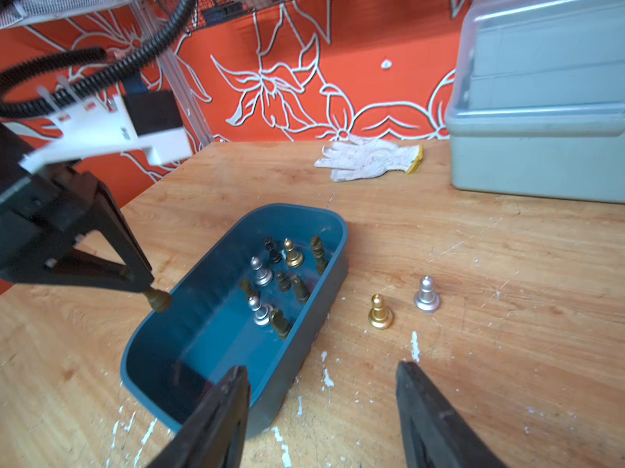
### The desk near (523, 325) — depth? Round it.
0.24 m.

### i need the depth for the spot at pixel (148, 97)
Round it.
0.19 m.

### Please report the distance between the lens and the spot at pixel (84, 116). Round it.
0.17 m.

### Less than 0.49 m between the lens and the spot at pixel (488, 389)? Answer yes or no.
Yes.

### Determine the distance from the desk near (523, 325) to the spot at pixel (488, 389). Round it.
0.07 m.

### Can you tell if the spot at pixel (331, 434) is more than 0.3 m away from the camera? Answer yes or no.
No.

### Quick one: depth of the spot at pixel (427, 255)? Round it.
0.33 m.

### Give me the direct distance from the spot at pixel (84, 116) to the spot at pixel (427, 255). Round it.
0.34 m.

